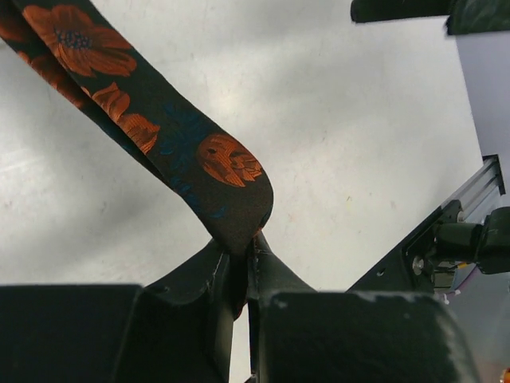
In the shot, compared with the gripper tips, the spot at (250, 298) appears lower.
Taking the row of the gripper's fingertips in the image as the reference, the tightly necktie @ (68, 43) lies above it.
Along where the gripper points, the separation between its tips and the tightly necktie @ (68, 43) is 38 millimetres.
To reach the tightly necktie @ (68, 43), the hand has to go left.
